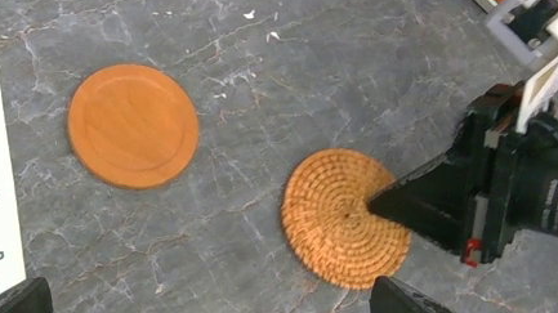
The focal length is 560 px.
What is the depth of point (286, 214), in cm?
39.9
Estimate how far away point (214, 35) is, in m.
0.424
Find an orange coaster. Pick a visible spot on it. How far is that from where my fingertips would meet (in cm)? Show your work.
Where the fingertips would meet: pixel (210, 291), depth ≈ 14.9 cm
Orange coaster: pixel (130, 111), depth ≈ 38.3 cm
Ahead = object depth - fingertip depth = 38.3 - 14.9 = 23.4 cm
Right of the fingertips ≈ -5.8 cm
Down from the fingertips ≈ -9.5 cm
Total distance = √(ahead² + right² + down²) = √(23.4² + (-5.8)² + (-9.5)²) = 25.9 cm
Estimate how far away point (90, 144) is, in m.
0.369
